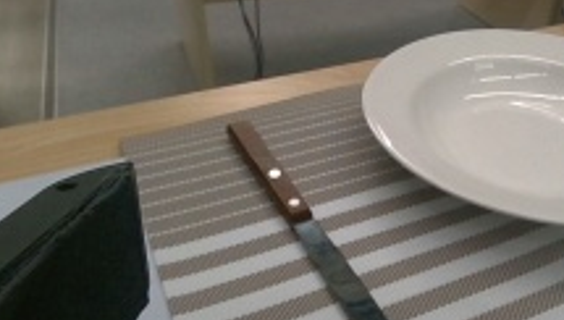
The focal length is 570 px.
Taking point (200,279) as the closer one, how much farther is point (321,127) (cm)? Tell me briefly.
Point (321,127) is farther by 10.8 cm.
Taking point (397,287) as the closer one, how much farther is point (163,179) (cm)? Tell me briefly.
Point (163,179) is farther by 7.8 cm.
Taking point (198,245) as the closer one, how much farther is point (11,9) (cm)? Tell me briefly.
Point (11,9) is farther by 210.8 cm.
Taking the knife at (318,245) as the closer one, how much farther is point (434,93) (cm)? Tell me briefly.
Point (434,93) is farther by 8.6 cm.
